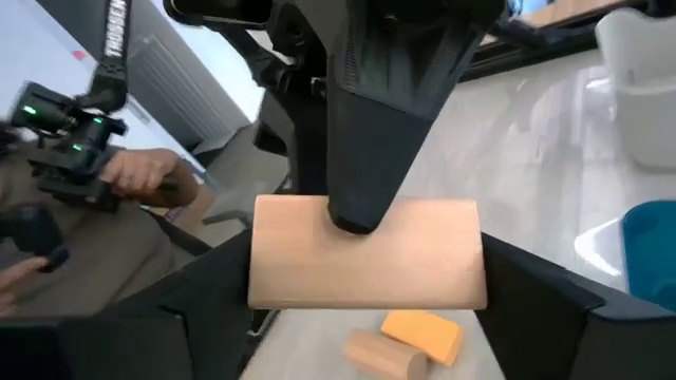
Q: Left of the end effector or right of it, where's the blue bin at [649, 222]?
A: Right.
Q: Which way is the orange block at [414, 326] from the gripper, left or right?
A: Right.
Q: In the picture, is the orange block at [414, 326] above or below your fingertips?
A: Below.
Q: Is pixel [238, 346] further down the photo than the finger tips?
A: Yes.
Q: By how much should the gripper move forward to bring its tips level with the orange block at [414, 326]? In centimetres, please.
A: ~12.0 cm.
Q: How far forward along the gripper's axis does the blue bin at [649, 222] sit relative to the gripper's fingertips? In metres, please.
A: ~0.078 m.
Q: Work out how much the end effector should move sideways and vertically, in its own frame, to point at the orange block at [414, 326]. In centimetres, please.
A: 5.2 cm to the right; 14.5 cm down.
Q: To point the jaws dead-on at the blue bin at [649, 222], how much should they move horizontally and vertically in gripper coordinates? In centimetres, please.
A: 16.8 cm to the right; 3.1 cm down.
